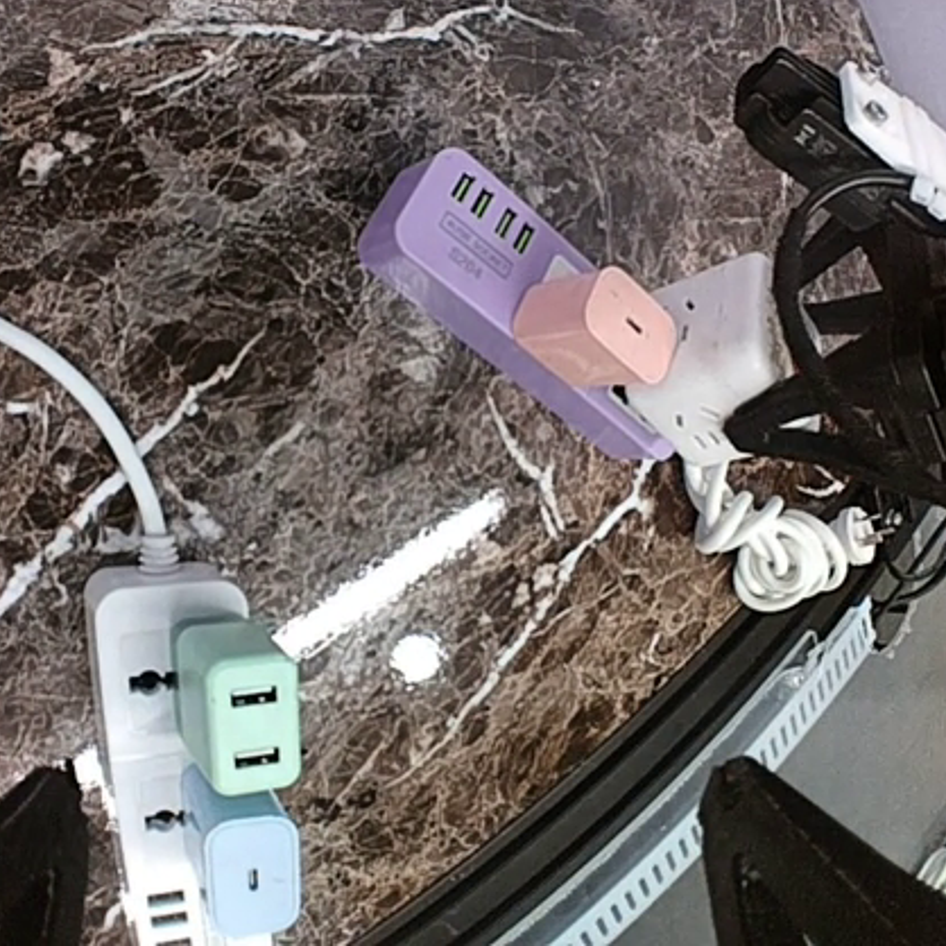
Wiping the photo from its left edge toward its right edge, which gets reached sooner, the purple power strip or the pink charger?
the purple power strip
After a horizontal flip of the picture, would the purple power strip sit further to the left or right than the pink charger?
right
